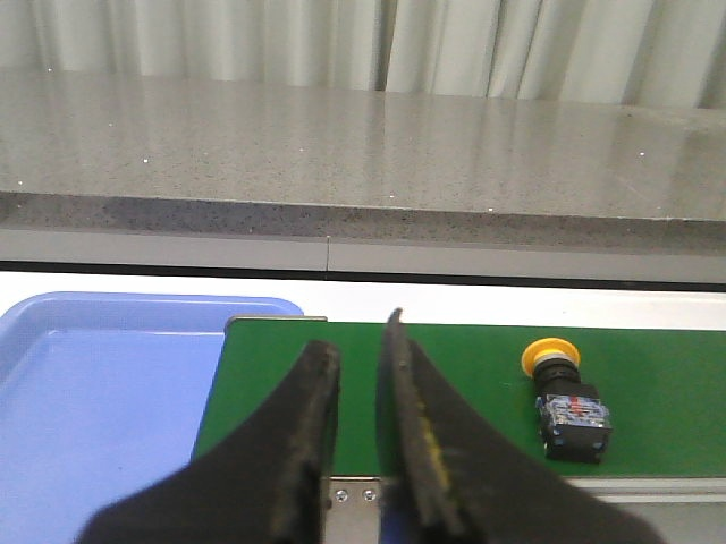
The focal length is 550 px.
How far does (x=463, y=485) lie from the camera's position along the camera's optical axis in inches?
2.57

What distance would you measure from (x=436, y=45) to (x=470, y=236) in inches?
25.75

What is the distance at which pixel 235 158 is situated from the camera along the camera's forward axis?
0.715 metres

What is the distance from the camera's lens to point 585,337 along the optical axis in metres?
0.448

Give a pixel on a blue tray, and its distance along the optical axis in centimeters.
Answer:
(103,397), 44.7 centimeters

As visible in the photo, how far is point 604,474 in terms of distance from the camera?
325mm

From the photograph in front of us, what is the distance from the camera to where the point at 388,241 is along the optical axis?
2.044ft

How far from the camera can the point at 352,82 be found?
115.4 cm

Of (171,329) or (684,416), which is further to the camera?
(171,329)

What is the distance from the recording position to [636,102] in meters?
1.226

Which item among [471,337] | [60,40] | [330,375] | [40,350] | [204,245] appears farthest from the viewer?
[60,40]

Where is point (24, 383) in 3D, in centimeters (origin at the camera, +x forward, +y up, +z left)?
(45.6, -11.1, 27.6)

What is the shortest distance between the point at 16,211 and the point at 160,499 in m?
0.627

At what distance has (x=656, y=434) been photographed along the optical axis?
1.166 ft

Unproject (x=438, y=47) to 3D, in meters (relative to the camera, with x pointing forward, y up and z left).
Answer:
(1.133, 0.406, -0.151)

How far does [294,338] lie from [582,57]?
1.027 metres

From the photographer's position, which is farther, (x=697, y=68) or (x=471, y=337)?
(x=697, y=68)

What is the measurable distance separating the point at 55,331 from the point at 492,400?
15.66 inches
